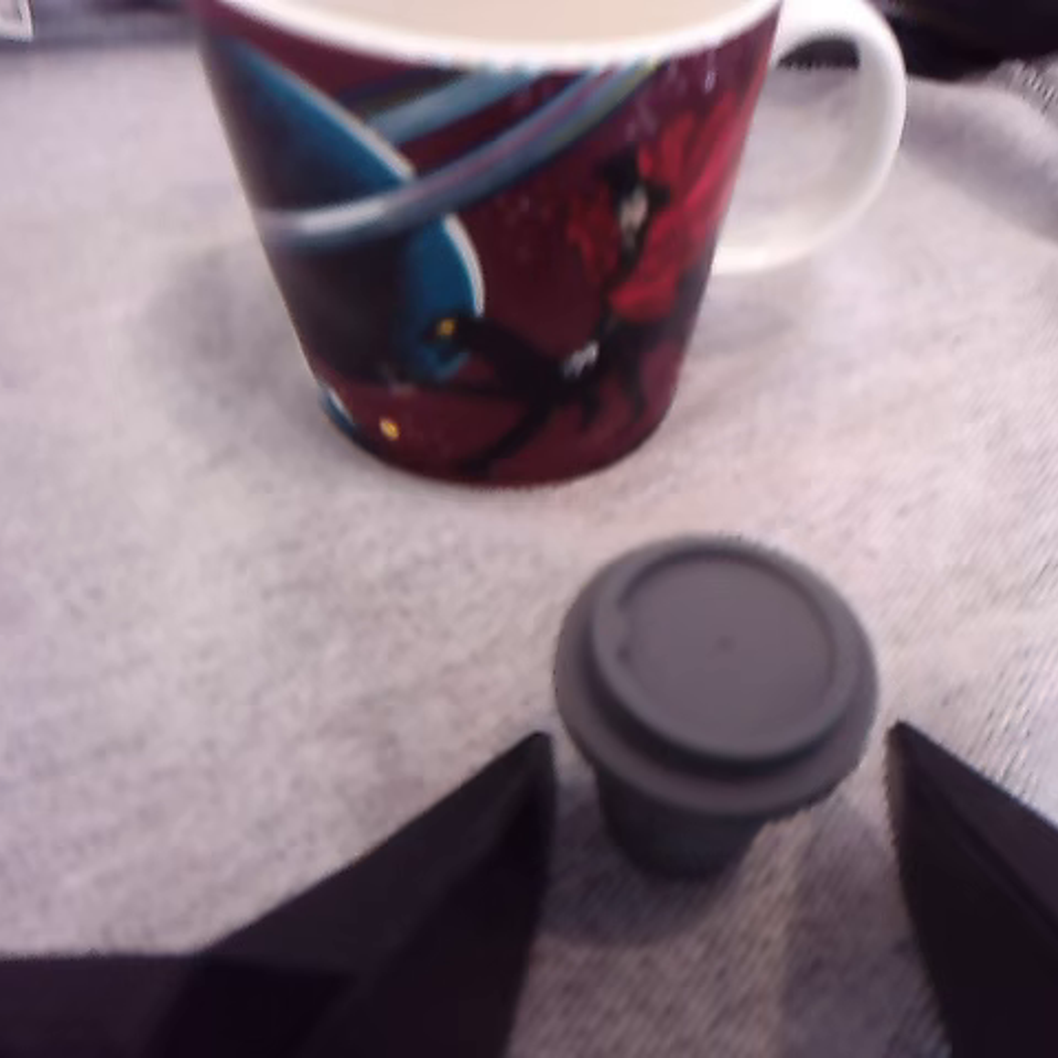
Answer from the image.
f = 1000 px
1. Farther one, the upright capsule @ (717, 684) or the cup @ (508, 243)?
cup
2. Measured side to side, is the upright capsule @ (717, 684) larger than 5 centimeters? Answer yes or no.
No
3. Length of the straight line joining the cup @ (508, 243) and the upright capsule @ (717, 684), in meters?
0.067
